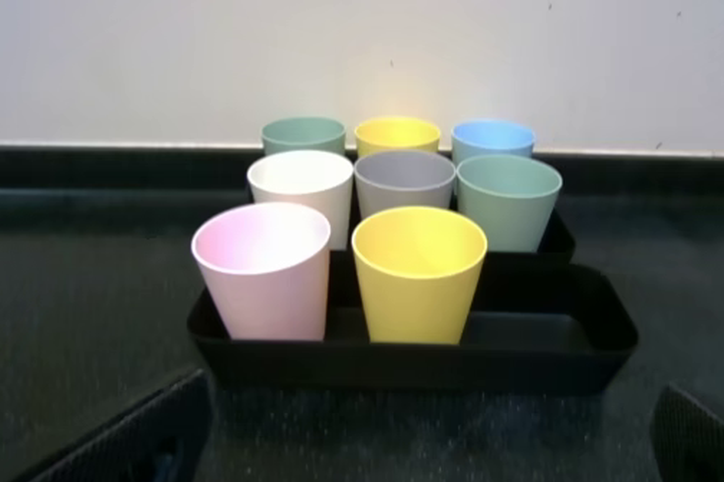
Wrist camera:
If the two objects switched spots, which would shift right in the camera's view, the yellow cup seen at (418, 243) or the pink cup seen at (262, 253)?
The pink cup
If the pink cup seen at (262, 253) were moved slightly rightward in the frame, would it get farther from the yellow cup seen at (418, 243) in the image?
No
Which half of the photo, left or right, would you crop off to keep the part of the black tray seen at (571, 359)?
Left
